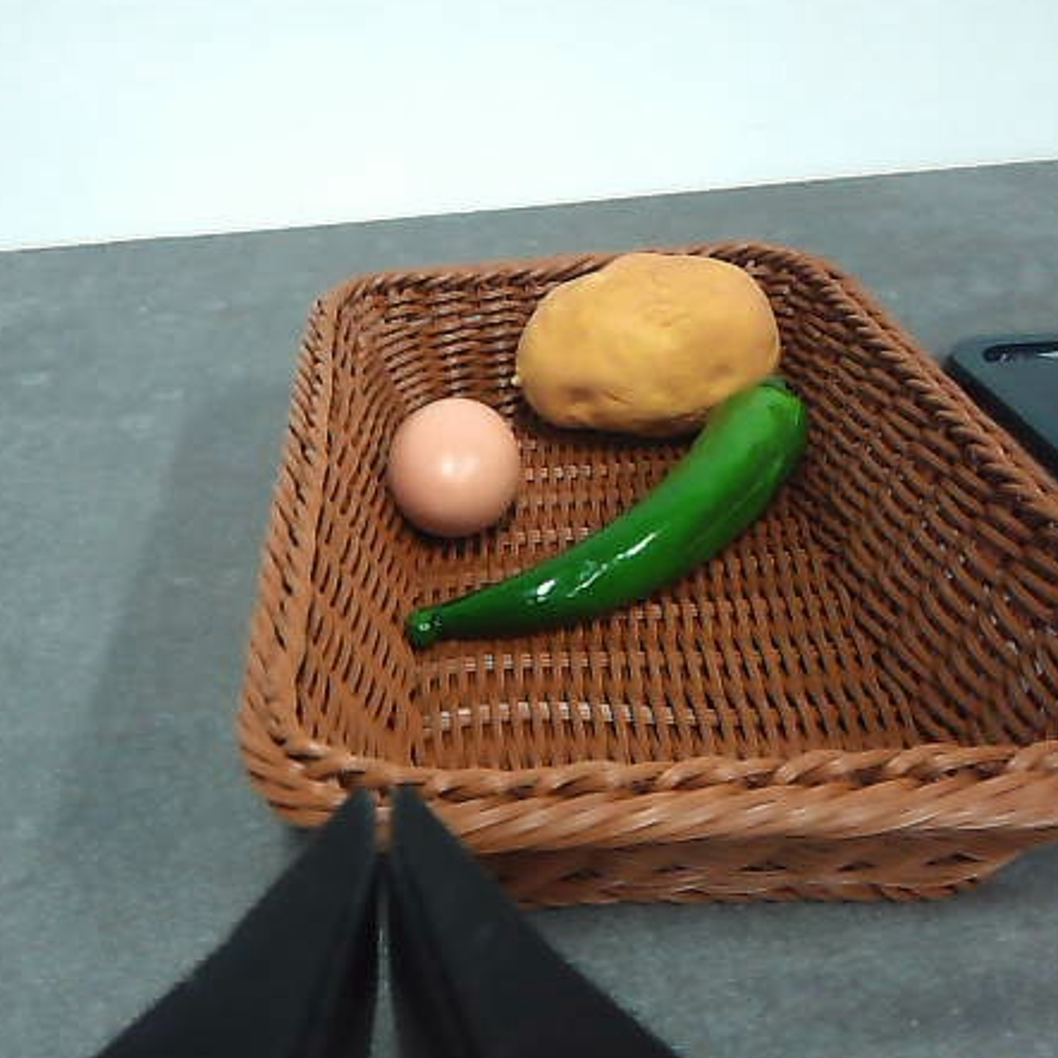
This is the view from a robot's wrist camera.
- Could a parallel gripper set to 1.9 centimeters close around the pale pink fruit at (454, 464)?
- nope
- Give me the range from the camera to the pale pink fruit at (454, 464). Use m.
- approx. 0.331 meters
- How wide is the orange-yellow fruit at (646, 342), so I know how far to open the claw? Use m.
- approx. 0.063 meters
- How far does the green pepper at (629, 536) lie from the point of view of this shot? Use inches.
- approx. 12.2 inches
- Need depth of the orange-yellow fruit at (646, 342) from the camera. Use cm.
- approx. 36.2 centimeters
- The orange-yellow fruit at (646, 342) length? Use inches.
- approx. 3.5 inches
